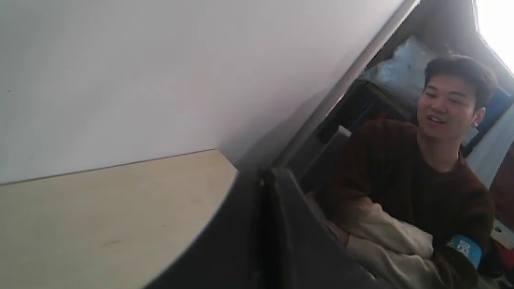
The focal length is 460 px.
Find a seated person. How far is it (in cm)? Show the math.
Location: (414, 183)
Opposite edges: (332, 177), (477, 177)
Apparent size = 477 - 332 = 145 px
True size: about 42.1 cm
Distance from the camera = focal length * true size / apparent size = 460 * 42.1 / 145 = 133.6 cm
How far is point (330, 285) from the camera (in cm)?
6.8
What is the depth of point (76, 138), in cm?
69.9
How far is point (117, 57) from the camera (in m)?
0.641
